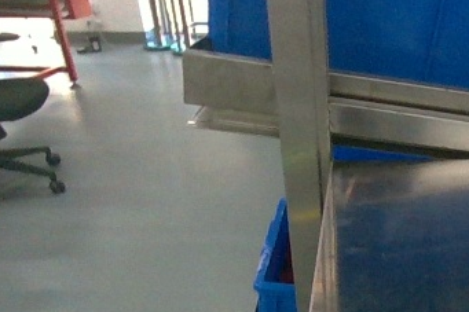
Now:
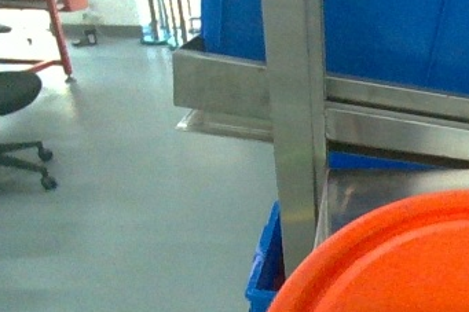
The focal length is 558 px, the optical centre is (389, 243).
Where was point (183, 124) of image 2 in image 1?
[192, 121]
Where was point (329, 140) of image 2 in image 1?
[333, 134]
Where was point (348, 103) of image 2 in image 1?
[351, 98]
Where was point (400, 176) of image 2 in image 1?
[402, 167]
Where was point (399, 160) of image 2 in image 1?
[401, 151]
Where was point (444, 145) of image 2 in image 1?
[444, 136]
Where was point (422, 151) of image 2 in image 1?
[423, 143]
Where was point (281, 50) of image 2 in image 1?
[286, 48]
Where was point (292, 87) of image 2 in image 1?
[297, 83]
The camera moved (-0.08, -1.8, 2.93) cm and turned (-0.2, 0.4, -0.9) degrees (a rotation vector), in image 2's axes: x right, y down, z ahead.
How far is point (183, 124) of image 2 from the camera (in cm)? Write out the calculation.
Match in image 1: (192, 121)
Lens distortion: small
With the camera's turn undone = (192, 121) rotated by (0.2, -0.4, 0.9) degrees = (189, 116)
Shift in y = 116 - 124 = -8 px, too small to triangulate
Depth by eye ≈ 74.8 cm
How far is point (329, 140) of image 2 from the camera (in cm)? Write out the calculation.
Match in image 1: (333, 134)
Lens distortion: small
With the camera's turn undone = (333, 134) rotated by (0.2, -0.4, 0.9) degrees = (331, 131)
Shift in y = 131 - 140 = -9 px, too small to triangulate
Depth by eye ≈ 71.8 cm
